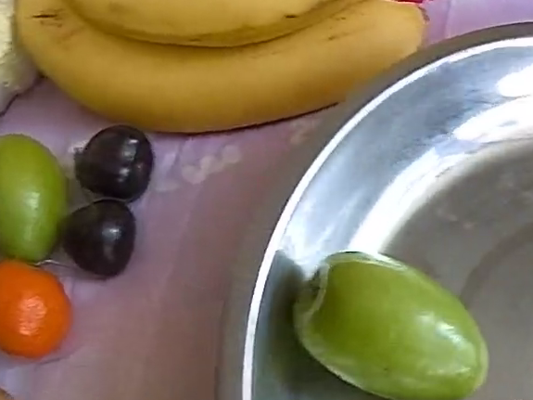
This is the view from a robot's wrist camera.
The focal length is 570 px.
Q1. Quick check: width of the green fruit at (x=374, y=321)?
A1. 3.6 centimetres.

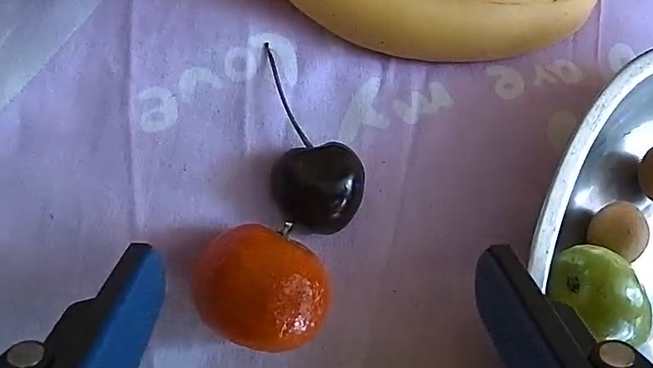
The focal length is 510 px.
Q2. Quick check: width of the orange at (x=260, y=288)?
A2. 3.7 centimetres.

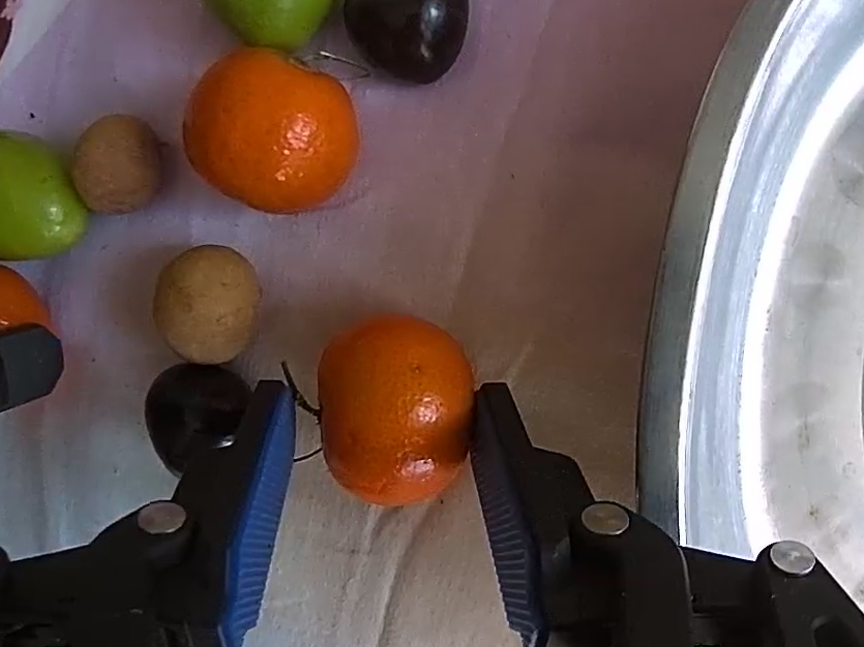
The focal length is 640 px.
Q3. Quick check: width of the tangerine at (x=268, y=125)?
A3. 3.7 centimetres.

